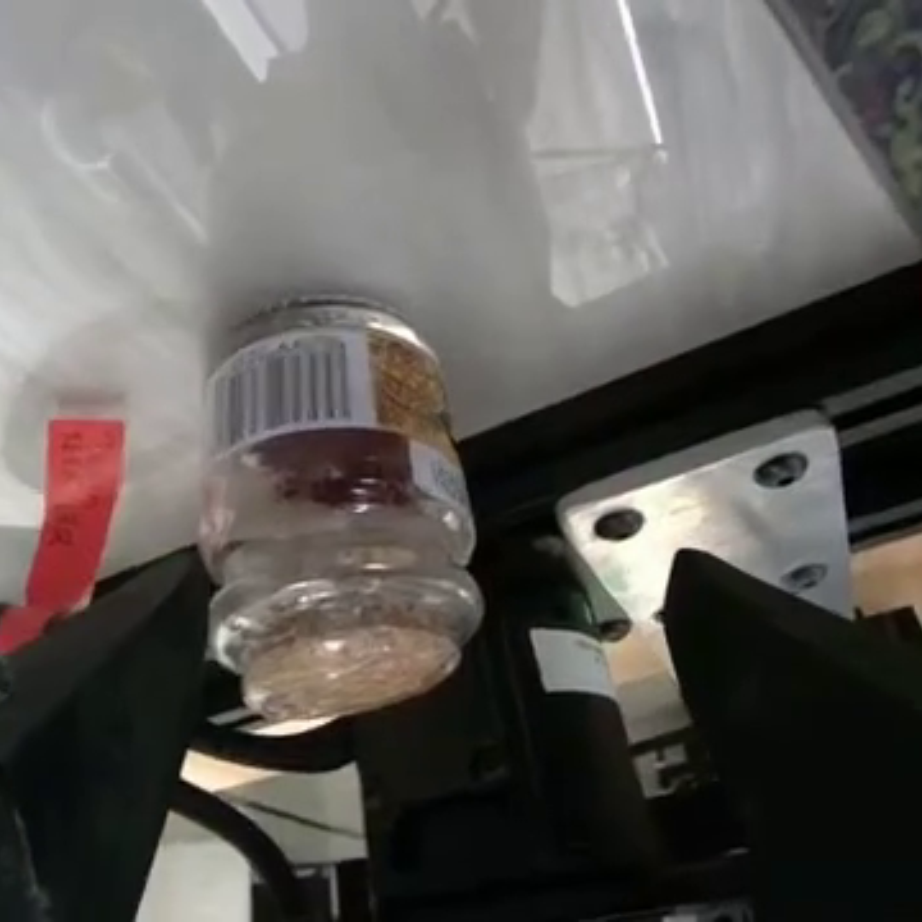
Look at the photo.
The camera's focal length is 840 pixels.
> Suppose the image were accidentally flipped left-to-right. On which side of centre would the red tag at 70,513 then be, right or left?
Right.
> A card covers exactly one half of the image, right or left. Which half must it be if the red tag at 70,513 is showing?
Right.
